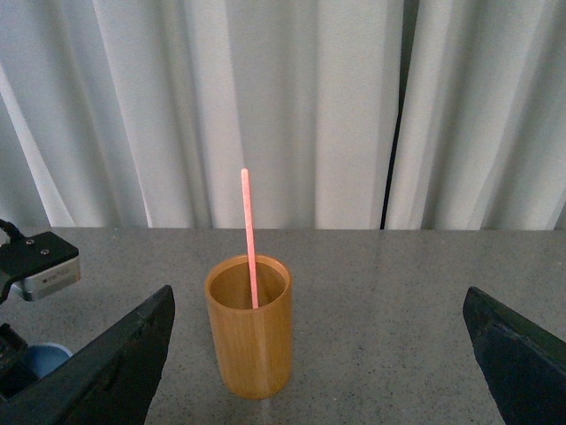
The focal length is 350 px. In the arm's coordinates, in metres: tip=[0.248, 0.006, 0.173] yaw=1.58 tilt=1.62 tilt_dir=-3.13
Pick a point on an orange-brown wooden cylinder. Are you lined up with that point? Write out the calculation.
Orange-brown wooden cylinder: at (249, 341)
Going straight down, the gripper lands: below the image
Offset right in the image ≈ -0.043 m
Offset up in the image ≈ 0.149 m
Image right, in the arm's axes = (cos(yaw), sin(yaw)) = (cos(1.58), sin(1.58)) = (-0.009, 1.000)
Image up, in the arm's axes = (-sin(yaw), cos(yaw)) = (-1.000, -0.009)
Move = offset right · image right + offset up · image up = -0.043 · (-0.009, 1.000) + 0.149 · (-1.000, -0.009) = (-0.149, -0.044) m
Target = tip + move = (0.248, 0.006) + (-0.149, -0.044) = (0.099, -0.038) m
Length of the move = √((-0.149)² + (-0.044)²) = 0.155 m
Lined up (within 0.02 m)? 0.155 ≥ 0.02, so no
